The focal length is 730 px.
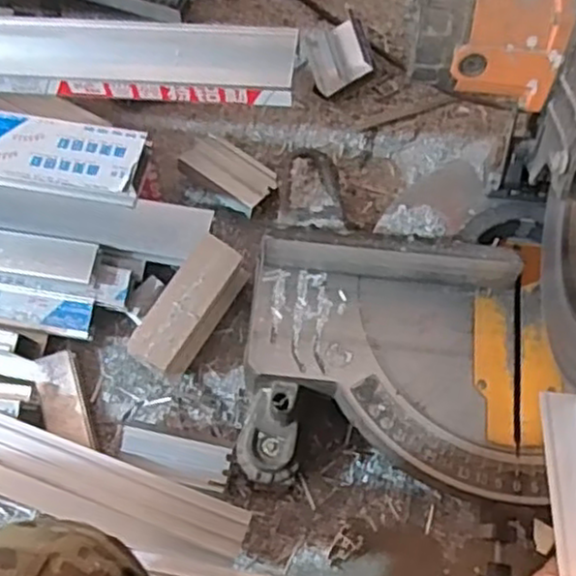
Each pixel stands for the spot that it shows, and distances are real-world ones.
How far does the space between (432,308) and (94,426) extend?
368 millimetres

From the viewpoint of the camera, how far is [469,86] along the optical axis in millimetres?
586

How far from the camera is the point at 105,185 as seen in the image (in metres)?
0.610

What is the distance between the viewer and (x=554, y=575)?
1.292 ft

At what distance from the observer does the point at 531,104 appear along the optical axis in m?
0.597

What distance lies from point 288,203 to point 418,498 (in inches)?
13.14

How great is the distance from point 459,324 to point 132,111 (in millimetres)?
480

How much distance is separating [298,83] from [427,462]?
0.502 metres

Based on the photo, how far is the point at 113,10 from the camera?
94.7cm

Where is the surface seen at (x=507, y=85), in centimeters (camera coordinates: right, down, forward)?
(17.4, -16.0, 58.0)

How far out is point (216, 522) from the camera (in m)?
0.677

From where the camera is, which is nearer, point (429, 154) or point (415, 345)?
point (415, 345)

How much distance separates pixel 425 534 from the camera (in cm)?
72.9

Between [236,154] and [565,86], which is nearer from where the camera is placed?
[565,86]

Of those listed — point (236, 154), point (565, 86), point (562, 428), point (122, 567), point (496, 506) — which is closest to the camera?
point (122, 567)

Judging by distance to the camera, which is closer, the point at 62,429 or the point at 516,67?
the point at 516,67

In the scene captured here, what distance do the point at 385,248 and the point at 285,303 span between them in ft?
0.362

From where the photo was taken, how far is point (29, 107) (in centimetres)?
85.2

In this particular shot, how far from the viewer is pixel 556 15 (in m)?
0.539

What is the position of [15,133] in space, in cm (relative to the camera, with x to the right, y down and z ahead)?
(-23.8, -13.5, 63.7)

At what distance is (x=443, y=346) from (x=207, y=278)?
0.780ft

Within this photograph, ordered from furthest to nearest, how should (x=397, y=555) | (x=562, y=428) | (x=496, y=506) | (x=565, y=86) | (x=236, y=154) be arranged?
(x=236, y=154) > (x=397, y=555) > (x=496, y=506) > (x=565, y=86) > (x=562, y=428)

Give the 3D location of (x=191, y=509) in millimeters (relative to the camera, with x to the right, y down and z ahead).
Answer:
(-93, 212, 687)
